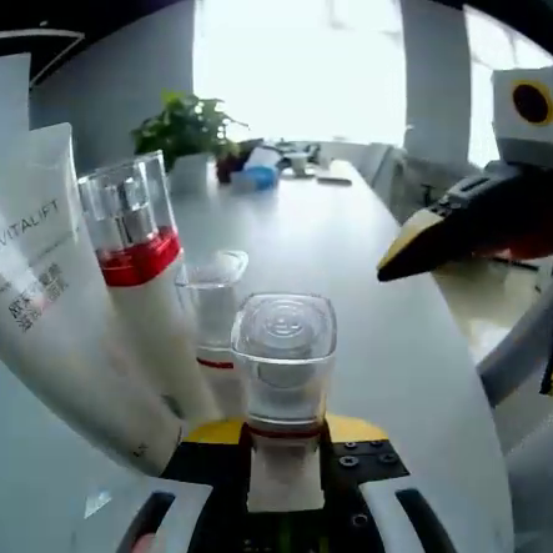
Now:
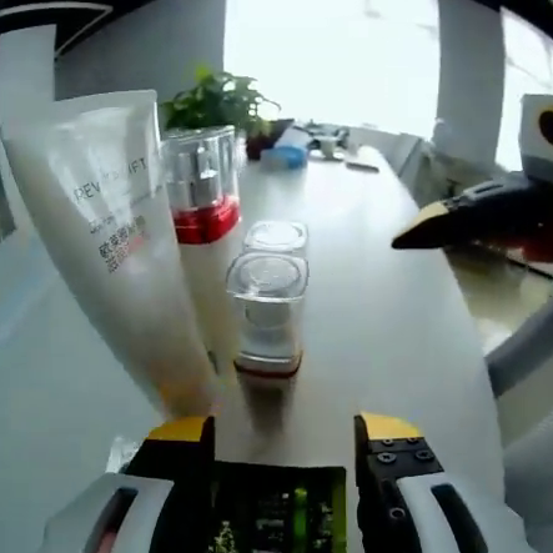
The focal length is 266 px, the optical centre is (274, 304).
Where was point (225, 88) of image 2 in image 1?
[192, 111]
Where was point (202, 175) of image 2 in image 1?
[133, 208]
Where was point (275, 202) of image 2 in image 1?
[249, 226]
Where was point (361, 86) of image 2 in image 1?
[329, 100]
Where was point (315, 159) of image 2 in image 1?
[287, 177]
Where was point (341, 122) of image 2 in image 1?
[312, 138]
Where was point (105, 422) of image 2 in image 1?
[79, 467]
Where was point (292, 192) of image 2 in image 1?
[266, 214]
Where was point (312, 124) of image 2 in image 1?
[283, 142]
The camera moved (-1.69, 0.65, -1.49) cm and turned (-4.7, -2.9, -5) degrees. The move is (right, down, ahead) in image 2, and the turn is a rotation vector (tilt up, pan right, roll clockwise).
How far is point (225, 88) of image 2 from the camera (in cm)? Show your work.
Match in image 1: (192, 111)
Lens distortion: too large to triangulate
Depth by eye ≈ 61.6 cm
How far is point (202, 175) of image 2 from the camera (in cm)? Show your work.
Match in image 1: (133, 208)
Lens distortion: too large to triangulate
Depth by eye ≈ 10.5 cm
